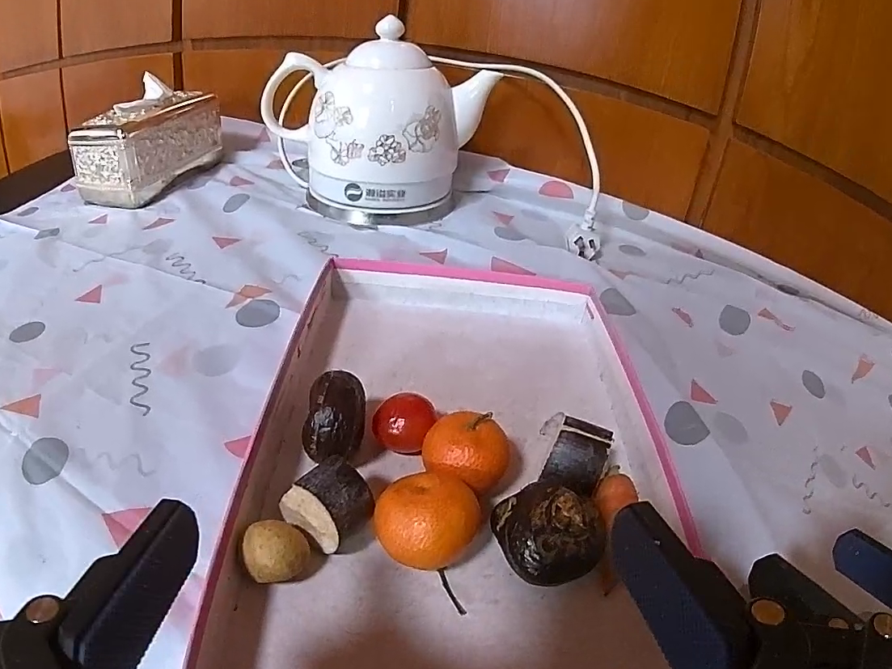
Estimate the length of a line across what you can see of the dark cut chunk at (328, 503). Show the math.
Real span ~ 2.9 cm
Edges: (302, 476), (356, 531)
Span in pixels = sqrt((356 - 302)**2 + (531 - 476)**2) = 77 px
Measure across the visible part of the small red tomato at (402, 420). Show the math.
Real span ~ 3.0 cm
Edges: (388, 450), (416, 393)
Span in pixels = sqrt((416 - 388)**2 + (450 - 393)**2) = 64 px
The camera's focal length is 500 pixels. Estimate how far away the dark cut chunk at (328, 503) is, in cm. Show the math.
Depth = focal length * real span / span in pixels = 500 * 2.9 / 77 = 18.8 cm
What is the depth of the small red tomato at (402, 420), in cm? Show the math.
Depth = focal length * real span / span in pixels = 500 * 3.0 / 64 = 23.4 cm
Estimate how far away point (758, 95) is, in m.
0.378
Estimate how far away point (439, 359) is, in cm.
29.7
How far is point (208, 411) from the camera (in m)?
0.251
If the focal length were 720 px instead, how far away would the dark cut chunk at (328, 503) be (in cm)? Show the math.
Depth = focal length * real span / span in pixels = 720 * 2.9 / 77 = 27.1 cm
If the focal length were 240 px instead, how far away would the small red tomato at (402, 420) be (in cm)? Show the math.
Depth = focal length * real span / span in pixels = 240 * 3.0 / 64 = 11.2 cm
